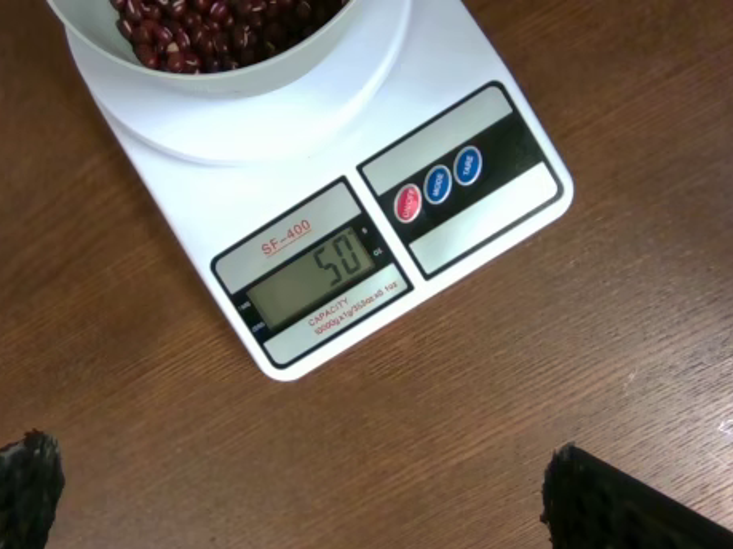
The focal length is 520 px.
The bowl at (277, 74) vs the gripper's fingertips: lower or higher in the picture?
higher
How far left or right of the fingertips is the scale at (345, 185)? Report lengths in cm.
right 1.4 cm
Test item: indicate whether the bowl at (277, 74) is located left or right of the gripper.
left
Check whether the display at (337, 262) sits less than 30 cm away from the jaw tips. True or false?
true
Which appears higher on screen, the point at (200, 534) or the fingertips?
the fingertips
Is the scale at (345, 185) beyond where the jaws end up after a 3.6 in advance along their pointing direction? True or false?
true
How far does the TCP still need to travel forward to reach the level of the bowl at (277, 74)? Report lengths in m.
around 0.123 m
